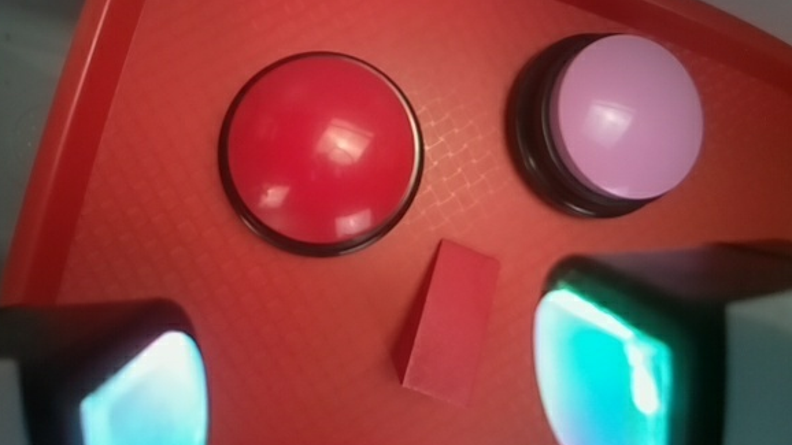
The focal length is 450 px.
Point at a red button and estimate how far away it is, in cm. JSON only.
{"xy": [321, 148], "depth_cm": 16.6}
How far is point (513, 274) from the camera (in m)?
0.21
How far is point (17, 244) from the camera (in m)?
0.17
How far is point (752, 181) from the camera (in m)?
0.23
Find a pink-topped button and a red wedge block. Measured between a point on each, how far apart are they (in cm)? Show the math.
Pink-topped button: pixel (625, 118), depth ≈ 18.5 cm
Red wedge block: pixel (450, 323), depth ≈ 18.8 cm
Difference in the image plane ≈ 11.3 cm
Depth difference = 18.8 - 18.5 = 0.3 cm
Straight-line distance = √(difference in the image plane² + depth difference²) = √(11.3² + 0.3²) = 11.3 cm
